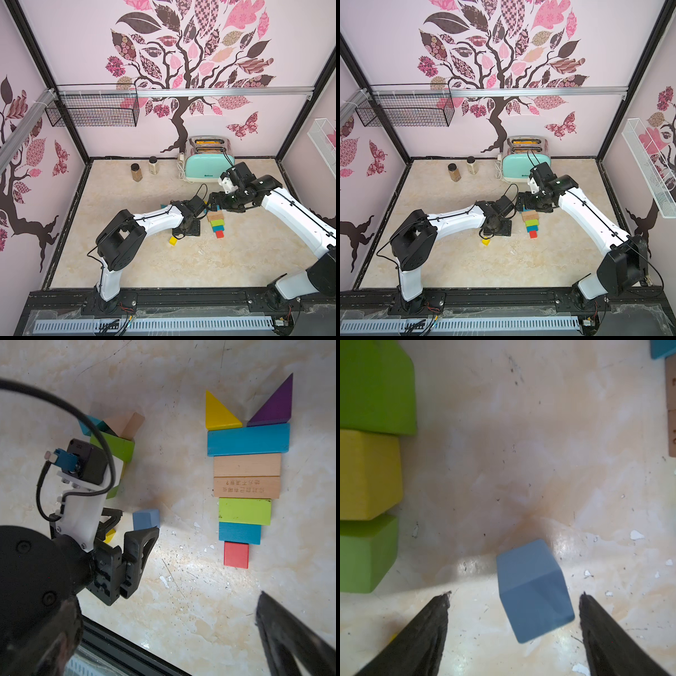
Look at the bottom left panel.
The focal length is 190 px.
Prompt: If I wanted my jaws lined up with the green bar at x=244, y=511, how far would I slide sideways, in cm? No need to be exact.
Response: right by 10

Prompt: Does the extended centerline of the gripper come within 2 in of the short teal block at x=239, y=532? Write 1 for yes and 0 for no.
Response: 0

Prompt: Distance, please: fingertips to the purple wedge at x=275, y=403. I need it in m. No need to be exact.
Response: 0.21

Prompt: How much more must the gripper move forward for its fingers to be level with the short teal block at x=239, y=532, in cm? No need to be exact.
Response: 14

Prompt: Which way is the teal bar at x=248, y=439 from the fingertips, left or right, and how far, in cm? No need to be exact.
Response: right by 9

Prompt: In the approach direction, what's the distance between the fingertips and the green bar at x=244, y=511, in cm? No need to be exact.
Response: 14

